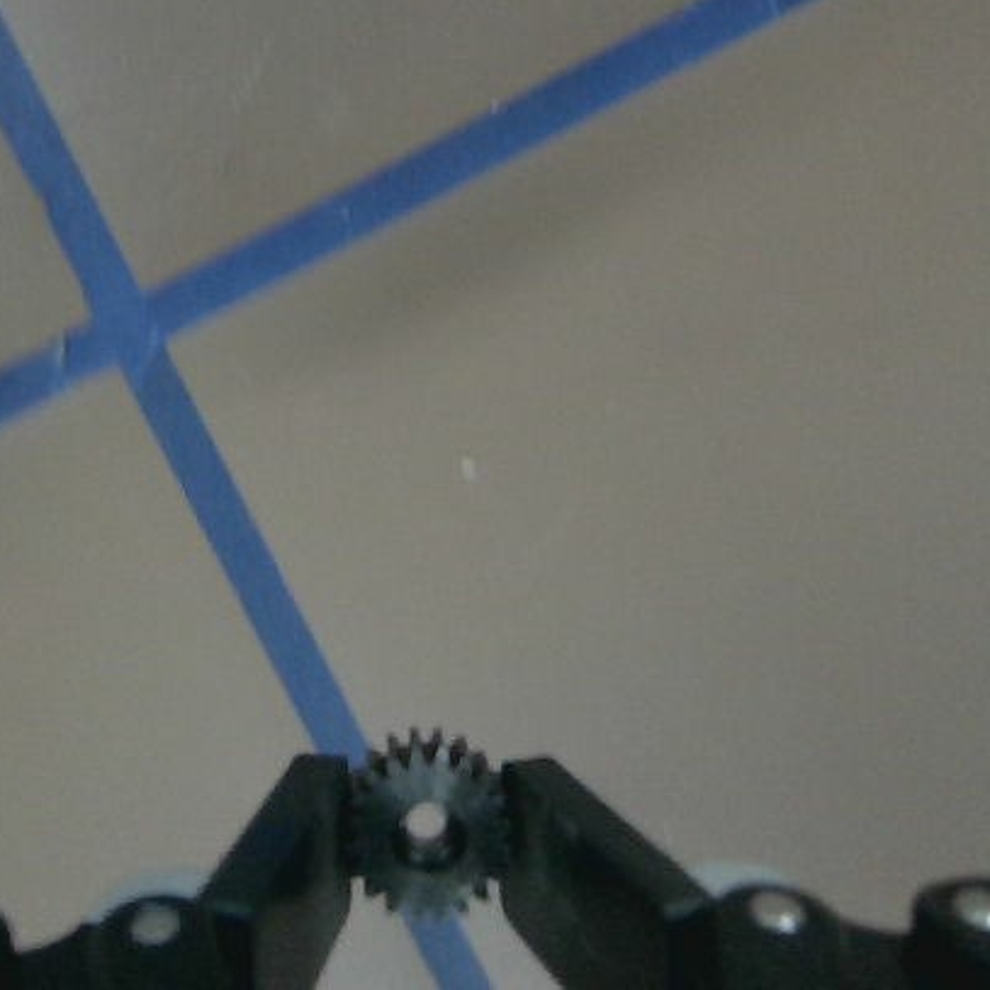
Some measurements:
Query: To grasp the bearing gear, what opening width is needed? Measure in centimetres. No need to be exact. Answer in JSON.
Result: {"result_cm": 2}
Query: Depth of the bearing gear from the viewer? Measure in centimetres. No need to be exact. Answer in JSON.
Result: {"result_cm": 14}
